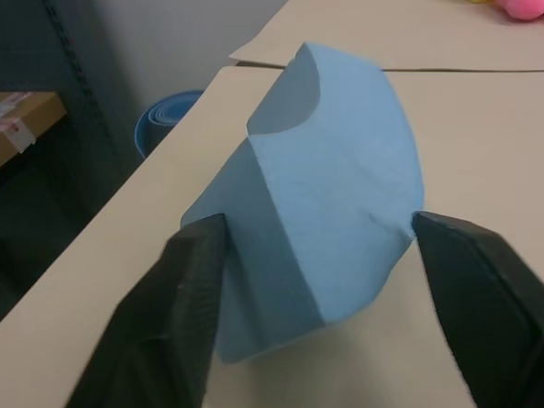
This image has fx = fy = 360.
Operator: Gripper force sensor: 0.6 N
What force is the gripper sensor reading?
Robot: The gripper force sensor reads 0.6 N.
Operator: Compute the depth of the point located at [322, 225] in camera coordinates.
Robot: 87 millimetres
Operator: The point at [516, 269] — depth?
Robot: 66 millimetres
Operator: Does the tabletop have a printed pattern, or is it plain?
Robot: The tabletop is plain, with no printed pattern.
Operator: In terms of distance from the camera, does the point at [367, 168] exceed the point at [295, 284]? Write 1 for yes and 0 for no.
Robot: 1
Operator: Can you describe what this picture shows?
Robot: Two dark gripper fingers are on either side of a light blue, folded, paper-like object above a beige table, with a cardboard box and a blue round item in the background.
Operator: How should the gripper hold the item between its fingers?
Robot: Hold it with a light, steady grip so that it doesn't get crushed or creased.
